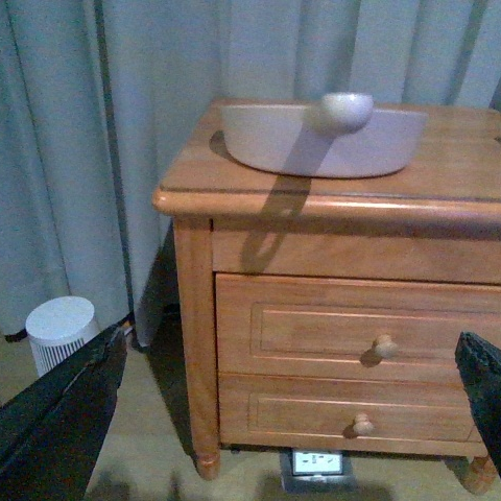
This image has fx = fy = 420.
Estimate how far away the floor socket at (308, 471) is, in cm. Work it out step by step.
Physical span ≈ 11.1 cm
Opposite edges: (281, 471), (352, 471)
Span in pixels = 352 − 281 = 71 px
Depth = focal length × physical span ÷ span in pixels = 420 × 11.1 ÷ 71 = 65.7 cm
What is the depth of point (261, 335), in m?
0.48
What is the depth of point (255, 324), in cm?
46.8
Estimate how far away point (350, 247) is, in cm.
40.3
